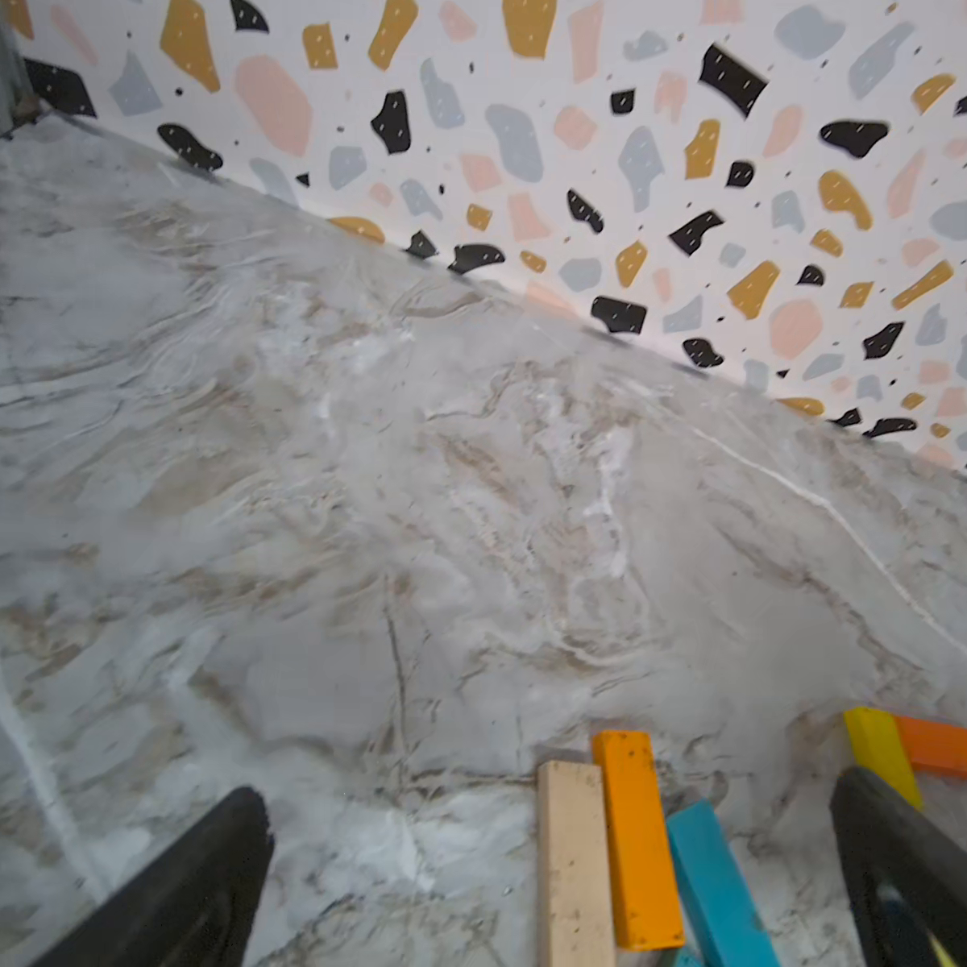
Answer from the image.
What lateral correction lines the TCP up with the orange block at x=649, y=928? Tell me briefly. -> Roughly 5.3 centimeters to the right for the orange block at x=649, y=928.
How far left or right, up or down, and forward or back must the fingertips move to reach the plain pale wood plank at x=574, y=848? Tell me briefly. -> The move is 2.0 centimeters to the right, 15.6 centimeters down and 9.3 centimeters forward.
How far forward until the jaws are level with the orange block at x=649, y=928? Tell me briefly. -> Around 7.3 centimeters to go.
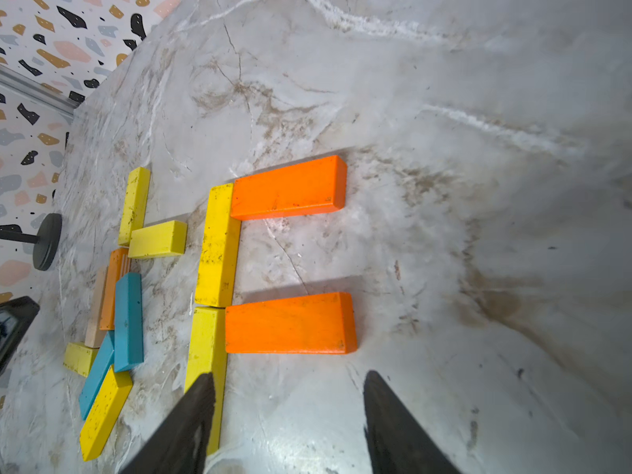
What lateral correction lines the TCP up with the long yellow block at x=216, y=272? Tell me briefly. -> Roughly 5.6 centimeters to the left for the long yellow block at x=216, y=272.
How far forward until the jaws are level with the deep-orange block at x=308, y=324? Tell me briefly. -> Around 4.6 centimeters to go.
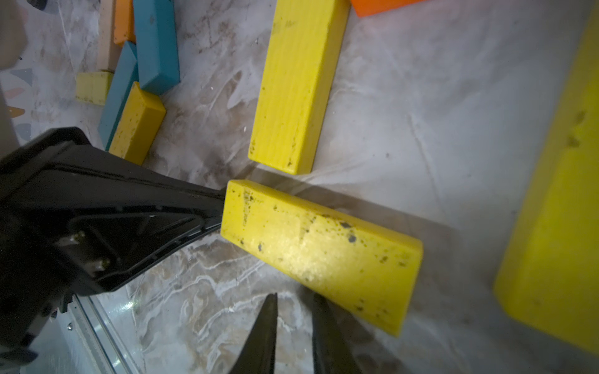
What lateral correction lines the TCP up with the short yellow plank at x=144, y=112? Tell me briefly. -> Roughly 11.3 centimeters to the left for the short yellow plank at x=144, y=112.
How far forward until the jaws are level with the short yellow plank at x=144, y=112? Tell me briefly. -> Around 9.7 centimeters to go.
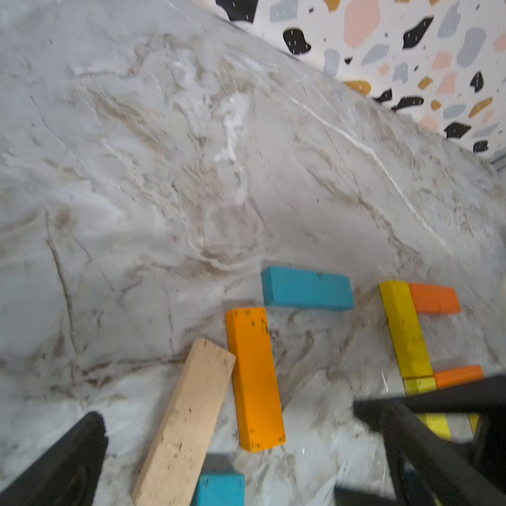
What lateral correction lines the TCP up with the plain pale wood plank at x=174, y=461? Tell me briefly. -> Roughly 3.3 centimeters to the left for the plain pale wood plank at x=174, y=461.
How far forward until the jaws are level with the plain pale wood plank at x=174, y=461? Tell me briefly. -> Around 3.4 centimeters to go.
